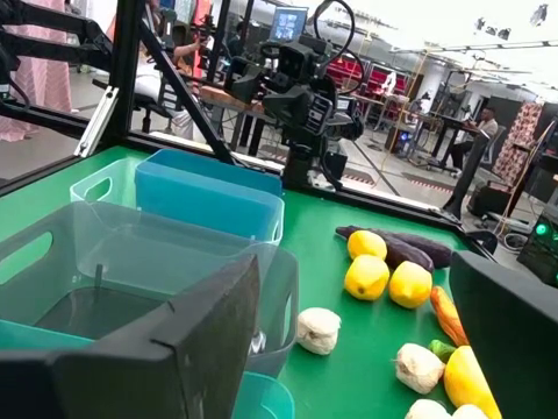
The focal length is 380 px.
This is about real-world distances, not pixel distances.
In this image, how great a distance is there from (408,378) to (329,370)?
0.07 meters

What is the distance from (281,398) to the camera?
0.20 meters

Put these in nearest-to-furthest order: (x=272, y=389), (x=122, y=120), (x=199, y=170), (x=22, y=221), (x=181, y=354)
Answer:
(x=181, y=354) → (x=272, y=389) → (x=22, y=221) → (x=199, y=170) → (x=122, y=120)

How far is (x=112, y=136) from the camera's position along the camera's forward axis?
765 mm

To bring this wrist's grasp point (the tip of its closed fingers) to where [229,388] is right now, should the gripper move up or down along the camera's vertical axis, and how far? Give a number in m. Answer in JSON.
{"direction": "down", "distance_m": 0.021}

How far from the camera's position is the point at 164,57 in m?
0.76

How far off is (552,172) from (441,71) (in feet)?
6.01

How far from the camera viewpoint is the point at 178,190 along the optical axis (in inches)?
19.24

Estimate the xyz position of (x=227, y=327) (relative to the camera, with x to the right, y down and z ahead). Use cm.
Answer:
(-1.1, 2.5, 8.0)

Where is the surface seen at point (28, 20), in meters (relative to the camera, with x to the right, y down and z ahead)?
(-0.451, -0.342, 0.721)

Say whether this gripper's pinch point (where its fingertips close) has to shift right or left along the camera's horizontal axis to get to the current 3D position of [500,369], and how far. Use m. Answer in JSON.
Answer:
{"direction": "right", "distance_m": 0.028}

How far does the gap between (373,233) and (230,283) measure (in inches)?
21.42

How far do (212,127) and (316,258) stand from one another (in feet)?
1.31

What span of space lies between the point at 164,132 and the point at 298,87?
0.41 metres

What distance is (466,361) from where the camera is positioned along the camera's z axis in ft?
1.09

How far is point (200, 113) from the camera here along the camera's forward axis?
2.560ft

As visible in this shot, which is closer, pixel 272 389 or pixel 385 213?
pixel 272 389

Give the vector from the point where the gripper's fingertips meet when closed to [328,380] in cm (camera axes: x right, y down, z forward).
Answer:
(2.3, 12.8, 21.4)

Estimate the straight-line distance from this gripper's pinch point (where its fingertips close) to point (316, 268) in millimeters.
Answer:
403

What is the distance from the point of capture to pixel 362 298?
45.0 cm

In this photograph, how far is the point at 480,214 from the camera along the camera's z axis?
148.03 inches

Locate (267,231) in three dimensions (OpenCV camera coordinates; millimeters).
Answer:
(-13, 28, 494)

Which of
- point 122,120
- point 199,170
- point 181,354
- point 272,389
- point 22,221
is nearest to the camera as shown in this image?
point 181,354

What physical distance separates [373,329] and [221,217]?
0.770 feet

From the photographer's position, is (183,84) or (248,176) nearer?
(248,176)

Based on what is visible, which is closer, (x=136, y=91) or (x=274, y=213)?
(x=274, y=213)

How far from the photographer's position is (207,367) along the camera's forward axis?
7.1 cm
